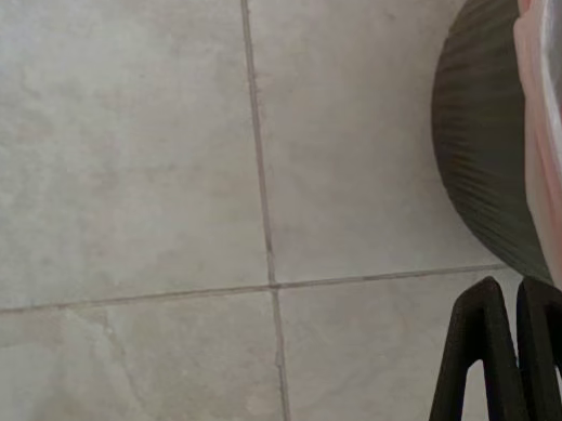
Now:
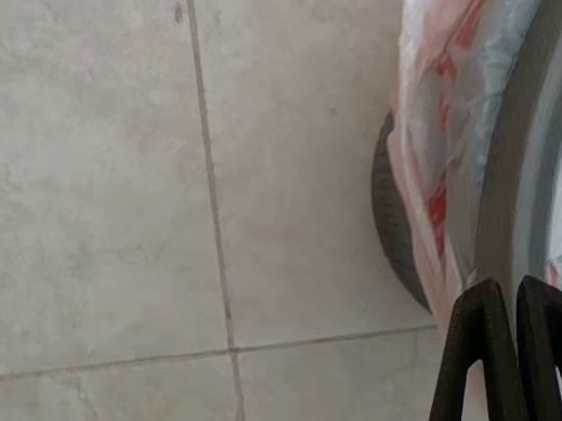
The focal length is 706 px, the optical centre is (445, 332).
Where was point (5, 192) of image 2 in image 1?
[21, 98]
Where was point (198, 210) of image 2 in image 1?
[238, 126]
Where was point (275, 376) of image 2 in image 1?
[319, 315]
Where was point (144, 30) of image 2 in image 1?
out of view
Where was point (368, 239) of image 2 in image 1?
[426, 166]
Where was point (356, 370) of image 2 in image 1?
[407, 312]
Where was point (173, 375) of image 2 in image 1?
[208, 311]
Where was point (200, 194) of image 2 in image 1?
[240, 108]
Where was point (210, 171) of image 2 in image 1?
[252, 81]
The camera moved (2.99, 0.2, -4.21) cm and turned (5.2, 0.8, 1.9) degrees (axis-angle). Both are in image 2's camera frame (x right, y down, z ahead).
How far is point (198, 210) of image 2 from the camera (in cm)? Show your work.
Same point in image 1: (238, 126)
Lens distortion: small
With the camera's turn undone = (238, 126) rotated by (-5.2, -0.8, -1.9) degrees = (226, 200)
Disparity in x = 226 − 198 = 28 px
Pixels from centre = 226 − 445 = -219 px
Depth = (focal length × move right − pixels from centre × move ahead) / disparity = (706 × 2.99 − (-219) × (-4.21)) / 28 = (2110.94 − 921.99) / 28 = 1188.95 / 28 = 42.5 cm
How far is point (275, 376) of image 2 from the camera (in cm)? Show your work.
Same point in image 1: (319, 315)
Lens distortion: small
With the camera's turn undone = (319, 315) rotated by (-5.2, -0.8, -1.9) degrees = (309, 384)
Disparity in x = 309 − 275 = 34 px
Pixels from centre = 309 − 445 = -136 px
Depth = (focal length × move right − pixels from centre × move ahead) / disparity = (706 × 2.99 − (-136) × (-4.21)) / 34 = (2110.94 − 572.56) / 34 = 1538.38 / 34 = 45.2 cm
